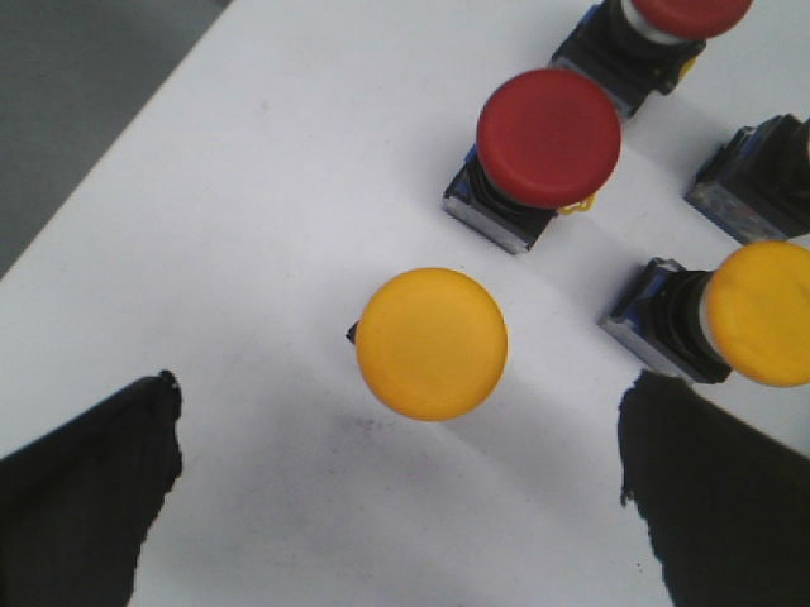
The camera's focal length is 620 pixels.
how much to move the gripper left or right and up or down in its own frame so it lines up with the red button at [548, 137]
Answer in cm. 3.9 centimetres to the right, 4.9 centimetres up
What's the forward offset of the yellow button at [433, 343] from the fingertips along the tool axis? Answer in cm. 4.1 centimetres
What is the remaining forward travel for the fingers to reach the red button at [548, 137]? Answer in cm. 6.8 centimetres
